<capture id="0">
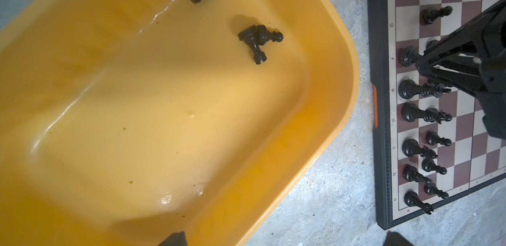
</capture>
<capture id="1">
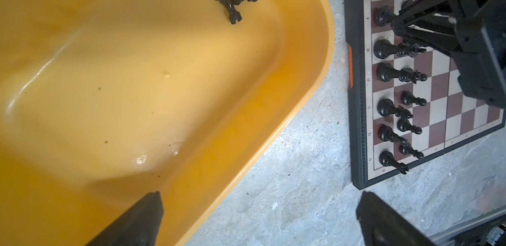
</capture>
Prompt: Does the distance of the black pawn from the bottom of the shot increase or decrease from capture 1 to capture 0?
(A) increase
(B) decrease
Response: B

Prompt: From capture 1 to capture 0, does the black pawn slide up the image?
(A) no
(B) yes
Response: A

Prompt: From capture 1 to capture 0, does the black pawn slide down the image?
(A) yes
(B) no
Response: A

